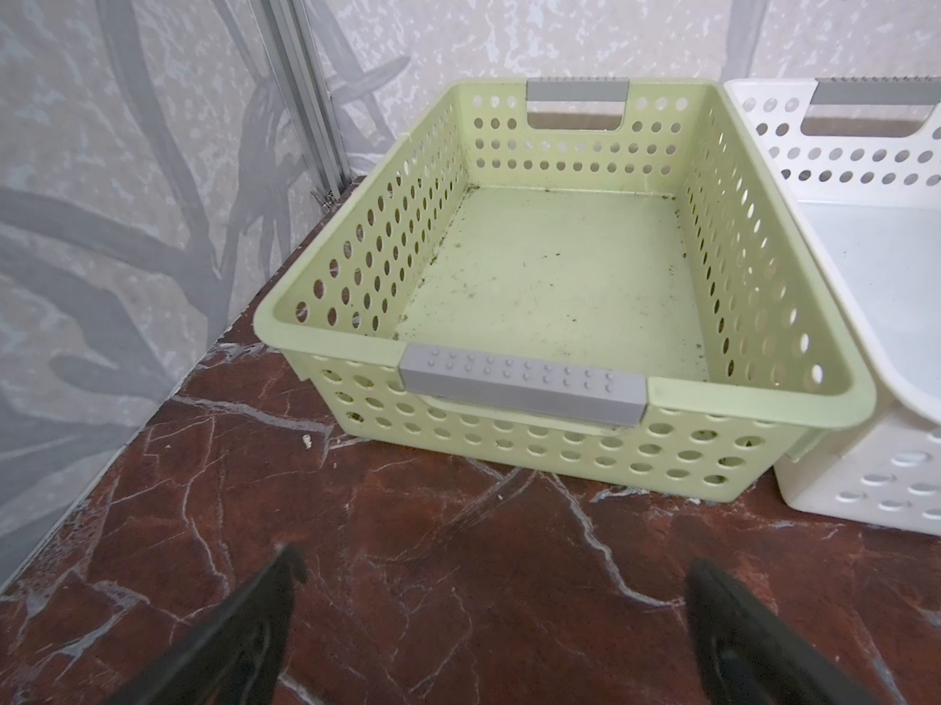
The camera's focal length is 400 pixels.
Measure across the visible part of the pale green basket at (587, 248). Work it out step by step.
True size ≈ 20.9 cm
Opposite edges: (328, 223), (838, 313)
Size in pixels = sqrt((838 - 328)^2 + (313 - 223)^2) = 518 px
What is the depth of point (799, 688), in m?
0.060
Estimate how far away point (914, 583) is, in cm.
15.7
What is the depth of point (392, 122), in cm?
41.7
